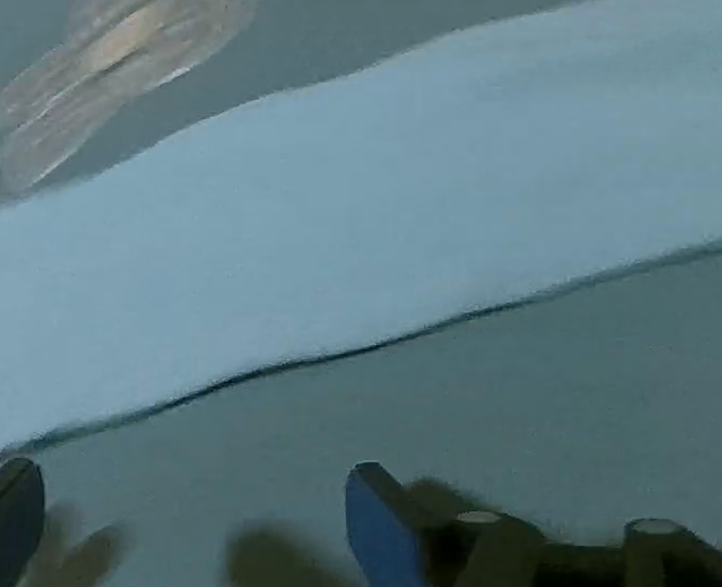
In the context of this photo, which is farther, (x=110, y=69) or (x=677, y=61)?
(x=110, y=69)

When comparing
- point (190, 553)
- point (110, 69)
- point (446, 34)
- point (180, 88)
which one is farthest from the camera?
point (110, 69)

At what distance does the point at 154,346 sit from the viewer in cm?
23.6

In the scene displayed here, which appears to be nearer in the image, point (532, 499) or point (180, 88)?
point (532, 499)

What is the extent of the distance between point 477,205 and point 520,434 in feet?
0.204

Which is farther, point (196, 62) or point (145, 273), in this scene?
point (196, 62)

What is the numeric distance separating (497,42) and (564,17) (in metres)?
0.022

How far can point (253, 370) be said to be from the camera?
8.43 inches

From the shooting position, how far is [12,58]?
1.364 ft

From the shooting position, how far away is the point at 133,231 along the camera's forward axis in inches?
10.66

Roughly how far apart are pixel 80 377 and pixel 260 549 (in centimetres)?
9.4

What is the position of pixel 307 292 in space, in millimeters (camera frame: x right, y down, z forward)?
(-14, 0, 219)

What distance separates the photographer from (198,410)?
0.712 ft

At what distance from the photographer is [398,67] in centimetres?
24.8

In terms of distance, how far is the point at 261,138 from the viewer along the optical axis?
26.2cm

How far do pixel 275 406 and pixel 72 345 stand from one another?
0.088 metres

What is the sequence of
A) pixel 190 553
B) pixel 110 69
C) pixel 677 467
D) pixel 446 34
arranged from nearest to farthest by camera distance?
1. pixel 677 467
2. pixel 190 553
3. pixel 446 34
4. pixel 110 69

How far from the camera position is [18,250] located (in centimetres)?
30.2

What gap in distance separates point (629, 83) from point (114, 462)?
17.8 cm

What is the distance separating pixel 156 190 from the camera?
0.907ft

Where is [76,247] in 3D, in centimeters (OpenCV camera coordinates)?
(-10.4, -1.7, 28.4)

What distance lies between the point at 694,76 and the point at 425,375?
0.106 m

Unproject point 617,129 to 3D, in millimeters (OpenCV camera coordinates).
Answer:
(67, -41, 199)
